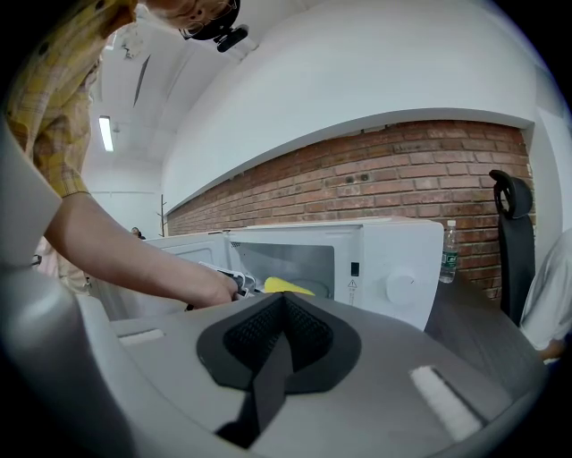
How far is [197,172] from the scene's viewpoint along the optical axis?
1.284 m

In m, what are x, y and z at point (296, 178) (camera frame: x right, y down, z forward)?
(0.057, -0.286, 0.764)

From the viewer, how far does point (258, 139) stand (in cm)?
73.5

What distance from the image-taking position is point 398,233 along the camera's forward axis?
128mm

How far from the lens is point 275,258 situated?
54.8cm

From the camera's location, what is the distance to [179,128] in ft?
6.297

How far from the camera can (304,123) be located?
0.564 metres

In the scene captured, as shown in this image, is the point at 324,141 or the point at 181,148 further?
the point at 181,148

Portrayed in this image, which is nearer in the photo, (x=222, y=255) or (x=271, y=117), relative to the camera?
(x=222, y=255)

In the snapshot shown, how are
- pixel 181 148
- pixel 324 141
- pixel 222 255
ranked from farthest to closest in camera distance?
pixel 181 148 → pixel 324 141 → pixel 222 255

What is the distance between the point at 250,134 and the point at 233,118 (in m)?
0.338

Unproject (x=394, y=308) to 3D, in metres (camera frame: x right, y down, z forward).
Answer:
(0.132, 0.099, 0.124)

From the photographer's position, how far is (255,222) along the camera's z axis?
989 millimetres

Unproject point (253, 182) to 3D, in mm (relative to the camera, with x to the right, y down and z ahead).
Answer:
(-248, -332, 968)

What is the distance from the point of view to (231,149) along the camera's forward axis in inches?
35.03

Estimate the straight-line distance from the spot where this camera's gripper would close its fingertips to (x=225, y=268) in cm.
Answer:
29.6

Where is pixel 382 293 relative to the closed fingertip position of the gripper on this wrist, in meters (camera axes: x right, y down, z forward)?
(0.127, 0.031, 0.032)

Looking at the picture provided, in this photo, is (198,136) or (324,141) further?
(198,136)

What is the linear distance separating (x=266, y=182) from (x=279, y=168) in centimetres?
13.4

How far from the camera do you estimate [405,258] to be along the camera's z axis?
0.393 feet

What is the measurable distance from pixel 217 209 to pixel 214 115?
3.233 feet

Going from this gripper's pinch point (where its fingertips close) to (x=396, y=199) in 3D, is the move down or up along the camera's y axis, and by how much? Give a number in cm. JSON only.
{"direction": "up", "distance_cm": 17.3}

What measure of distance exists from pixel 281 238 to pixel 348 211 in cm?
49.2

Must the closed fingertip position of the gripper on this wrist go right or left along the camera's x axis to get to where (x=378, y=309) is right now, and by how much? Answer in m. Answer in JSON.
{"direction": "right", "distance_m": 0.129}

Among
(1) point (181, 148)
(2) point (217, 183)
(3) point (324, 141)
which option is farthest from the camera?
(1) point (181, 148)

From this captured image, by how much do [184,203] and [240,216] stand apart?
1.627 meters

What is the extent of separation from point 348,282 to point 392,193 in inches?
21.25
